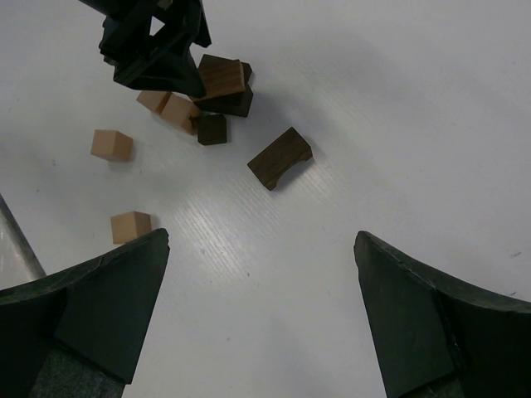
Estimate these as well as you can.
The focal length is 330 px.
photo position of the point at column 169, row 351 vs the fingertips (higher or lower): Lower.
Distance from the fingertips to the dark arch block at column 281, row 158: 0.18 meters.
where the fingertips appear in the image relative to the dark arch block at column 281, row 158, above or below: Below.
